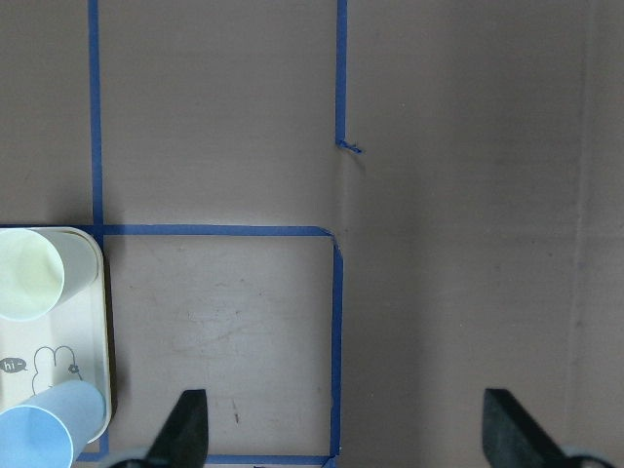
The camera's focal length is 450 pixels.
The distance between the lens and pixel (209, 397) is forty-seven centimetres.
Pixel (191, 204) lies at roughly forty-five centimetres from the camera.
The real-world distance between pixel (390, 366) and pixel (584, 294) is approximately twenty-one centimetres.
